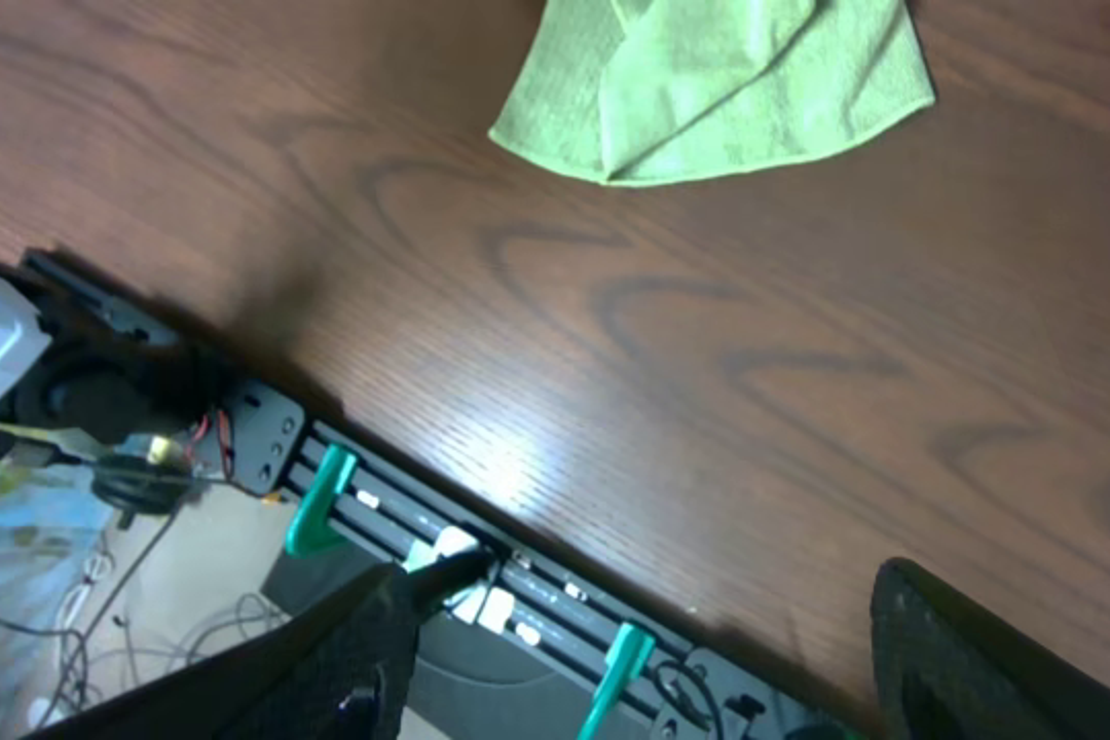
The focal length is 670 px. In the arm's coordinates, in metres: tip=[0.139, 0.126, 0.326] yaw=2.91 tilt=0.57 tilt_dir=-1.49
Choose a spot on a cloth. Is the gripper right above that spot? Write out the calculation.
Cloth: pixel (673, 91)
Where the gripper would land: (741, 482)
Offset right in the picture ≈ -0.040 m
Offset up in the picture ≈ 0.256 m
Picture right, in the arm's axes = (cos(yaw), sin(yaw)) = (cos(2.91), sin(2.91)) = (-0.973, 0.230)
Picture up, in the arm's axes = (-sin(yaw), cos(yaw)) = (-0.230, -0.973)
Move = offset right * picture right + offset up * picture up = -0.040 * (-0.973, 0.230) + 0.256 * (-0.230, -0.973) = (-0.020, -0.258) m
Goal = tip + move = (0.139, 0.126) + (-0.020, -0.258) = (0.119, -0.132) m
Distance to move = sqrt((-0.020)^2 + (-0.258)^2) = 0.259 m
Lined up (within 0.02 m)? 0.259 >= 0.02, so no
